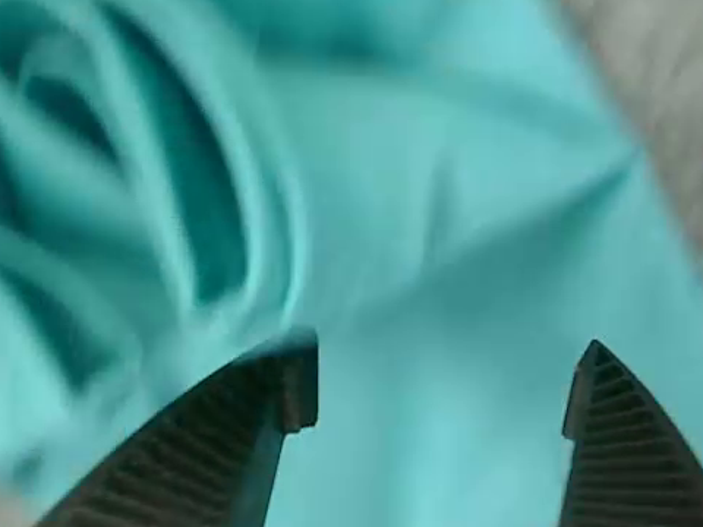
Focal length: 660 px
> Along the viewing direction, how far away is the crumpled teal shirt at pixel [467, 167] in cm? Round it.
13
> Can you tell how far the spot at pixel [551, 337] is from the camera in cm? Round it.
14
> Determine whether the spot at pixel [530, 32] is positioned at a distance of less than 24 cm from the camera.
yep
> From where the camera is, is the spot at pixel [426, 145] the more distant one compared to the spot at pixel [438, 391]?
nope
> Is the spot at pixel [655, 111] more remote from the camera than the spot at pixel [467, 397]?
nope
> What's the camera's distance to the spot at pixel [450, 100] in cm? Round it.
12
